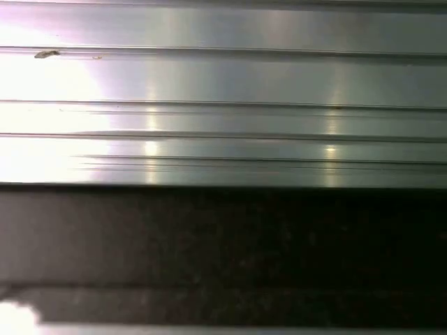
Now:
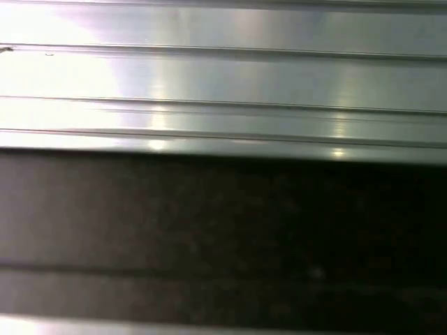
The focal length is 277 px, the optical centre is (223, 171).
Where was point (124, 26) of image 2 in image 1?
[176, 29]
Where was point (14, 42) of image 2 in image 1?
[62, 46]
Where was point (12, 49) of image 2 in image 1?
[60, 53]
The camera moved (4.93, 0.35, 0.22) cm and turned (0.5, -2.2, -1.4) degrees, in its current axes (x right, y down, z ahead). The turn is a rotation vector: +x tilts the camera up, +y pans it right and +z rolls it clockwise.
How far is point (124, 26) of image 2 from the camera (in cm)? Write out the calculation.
In image 1: (176, 29)
Lens distortion: small
Corrected for the turn = (176, 29) rotated by (-0.5, 2.2, 1.4) degrees = (190, 32)
Parallax in x = 190 - 124 = 66 px
Pixels from centre = 190 - 223 = -33 px
Depth = (focal length · move right - pixels from centre · move ahead) / parallax = (277 · 4.93 - (-33) · 0.22) / 66 = (1365.61 - (-7.26)) / 66 = 1372.87 / 66 = 20.8 cm
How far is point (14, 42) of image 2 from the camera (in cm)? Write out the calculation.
In image 1: (62, 46)
Lens distortion: small
Corrected for the turn = (62, 46) rotated by (-0.5, 2.2, 1.4) degrees = (79, 48)
Parallax in x = 79 - 14 = 65 px
Pixels from centre = 79 - 223 = -144 px
Depth = (focal length · move right - pixels from centre · move ahead) / parallax = (277 · 4.93 - (-144) · 0.22) / 65 = (1365.61 - (-31.68)) / 65 = 1397.29 / 65 = 21.5 cm
